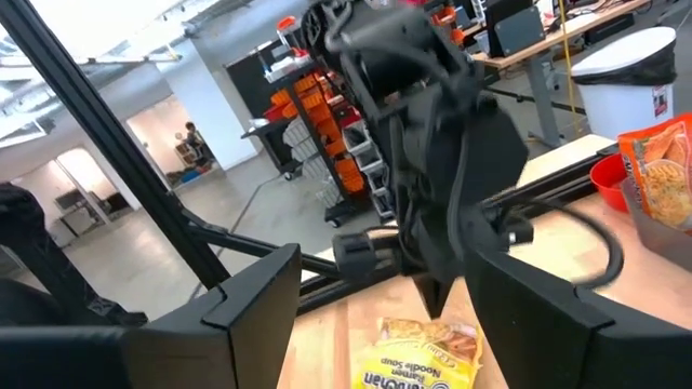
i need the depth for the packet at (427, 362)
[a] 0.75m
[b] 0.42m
b
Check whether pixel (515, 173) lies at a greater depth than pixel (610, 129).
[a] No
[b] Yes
a
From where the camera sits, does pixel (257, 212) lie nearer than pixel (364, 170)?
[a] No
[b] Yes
a
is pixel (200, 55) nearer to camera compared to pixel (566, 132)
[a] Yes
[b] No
b
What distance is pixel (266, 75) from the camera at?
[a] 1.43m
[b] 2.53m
b
